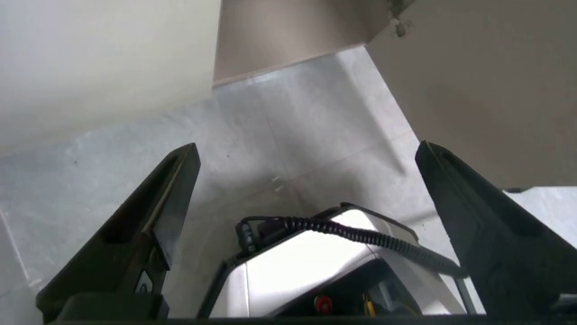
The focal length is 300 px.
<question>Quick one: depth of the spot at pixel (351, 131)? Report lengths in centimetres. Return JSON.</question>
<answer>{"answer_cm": 73.7}</answer>
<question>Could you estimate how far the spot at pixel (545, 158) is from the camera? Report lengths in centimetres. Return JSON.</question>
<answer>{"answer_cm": 45.9}</answer>
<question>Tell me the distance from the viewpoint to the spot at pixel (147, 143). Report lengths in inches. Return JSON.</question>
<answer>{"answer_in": 23.6}</answer>
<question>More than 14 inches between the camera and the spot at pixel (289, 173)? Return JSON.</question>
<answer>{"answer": true}</answer>
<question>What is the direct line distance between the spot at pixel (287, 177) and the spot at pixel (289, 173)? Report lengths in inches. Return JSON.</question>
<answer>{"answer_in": 0.4}</answer>
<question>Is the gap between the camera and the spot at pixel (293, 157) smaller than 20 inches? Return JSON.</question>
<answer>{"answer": false}</answer>
